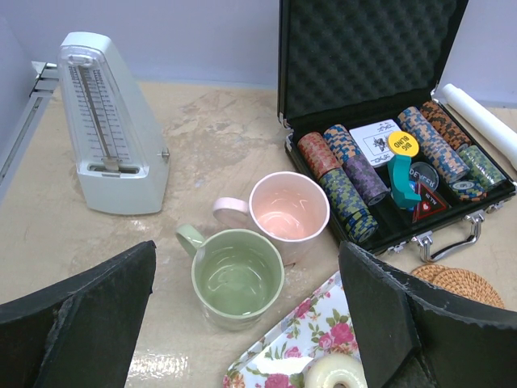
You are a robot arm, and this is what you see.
Which direction, left or right, in the image should the pink cup be carried to place it onto the white metronome?
[a] right [b] left
b
Assuming the lens faces north, is the pink cup east or west of the white metronome?
[a] west [b] east
b
Left or right: which direction should I push the wicker coaster @ x=465, y=283 to close its gap with the photo's centre line?
[a] right [b] left
b
In a y-up frame laid over the photo, is the y component of the offset vector from the white metronome toward the pink cup positive or negative?
[a] negative [b] positive
a
